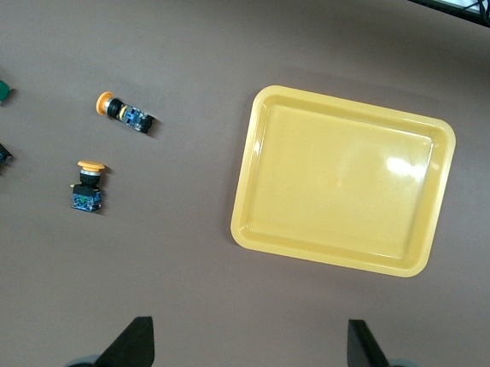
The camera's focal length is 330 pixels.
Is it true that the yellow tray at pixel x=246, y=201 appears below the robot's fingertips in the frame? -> no
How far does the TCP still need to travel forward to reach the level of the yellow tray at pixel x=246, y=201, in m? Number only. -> 0.381
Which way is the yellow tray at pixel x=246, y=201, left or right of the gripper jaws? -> left
